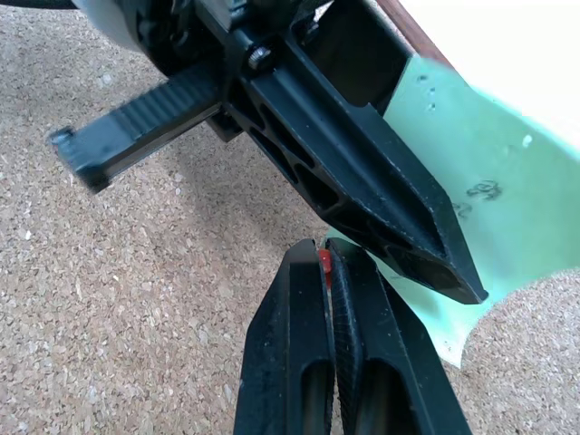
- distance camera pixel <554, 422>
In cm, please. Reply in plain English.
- In this image, the depth of pixel <554, 422> is roughly 13.8 cm.
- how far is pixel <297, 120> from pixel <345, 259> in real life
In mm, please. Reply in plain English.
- Pixel <345, 259> and pixel <297, 120> sit about 33 mm from each other.
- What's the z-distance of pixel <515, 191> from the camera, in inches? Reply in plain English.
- The camera sees pixel <515, 191> at a depth of 2.9 in.
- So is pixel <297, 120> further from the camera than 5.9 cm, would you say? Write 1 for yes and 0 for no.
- 1
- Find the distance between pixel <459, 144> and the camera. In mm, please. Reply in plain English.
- Along the camera's viewing axis, pixel <459, 144> is 76 mm out.
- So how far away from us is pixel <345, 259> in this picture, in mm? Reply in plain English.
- Seen from the camera, pixel <345, 259> lies at a depth of 82 mm.
